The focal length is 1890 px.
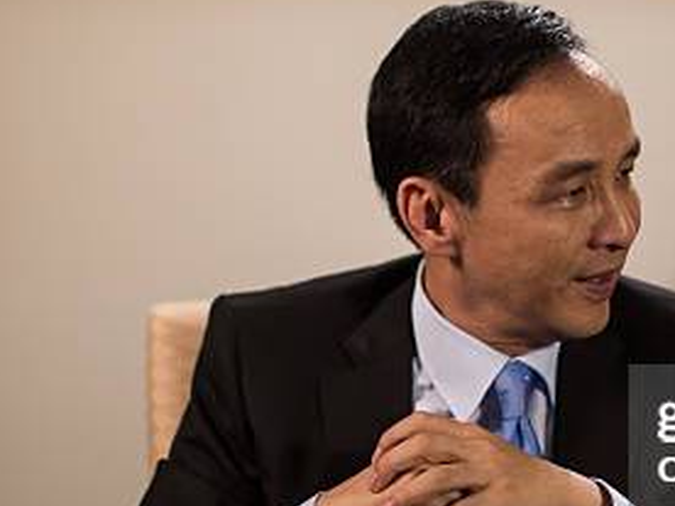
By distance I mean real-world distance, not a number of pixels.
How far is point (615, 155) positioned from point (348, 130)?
63.1 inches

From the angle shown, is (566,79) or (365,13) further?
(365,13)

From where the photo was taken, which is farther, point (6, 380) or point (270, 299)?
point (6, 380)

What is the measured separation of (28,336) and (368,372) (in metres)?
1.63

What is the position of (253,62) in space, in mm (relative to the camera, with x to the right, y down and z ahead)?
(-137, -313, 3125)

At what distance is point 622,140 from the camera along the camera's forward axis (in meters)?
1.55

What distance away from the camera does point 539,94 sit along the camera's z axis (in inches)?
60.9

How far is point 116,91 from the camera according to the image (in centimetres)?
314

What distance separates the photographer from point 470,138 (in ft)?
5.17

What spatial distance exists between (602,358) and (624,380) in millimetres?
28

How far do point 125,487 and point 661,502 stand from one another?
1.76 m

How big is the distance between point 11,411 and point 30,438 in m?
0.06

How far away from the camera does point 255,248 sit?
3.17 metres

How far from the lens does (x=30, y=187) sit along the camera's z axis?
3.18 meters

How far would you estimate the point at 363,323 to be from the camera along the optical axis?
68.2 inches

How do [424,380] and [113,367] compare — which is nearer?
[424,380]

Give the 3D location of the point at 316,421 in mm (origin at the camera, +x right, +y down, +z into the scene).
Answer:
(-18, 150, 1690)

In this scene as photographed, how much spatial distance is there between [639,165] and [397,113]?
153 centimetres

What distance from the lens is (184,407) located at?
1.93m

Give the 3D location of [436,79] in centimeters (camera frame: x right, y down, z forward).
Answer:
(8, -15, 158)

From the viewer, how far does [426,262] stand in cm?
173
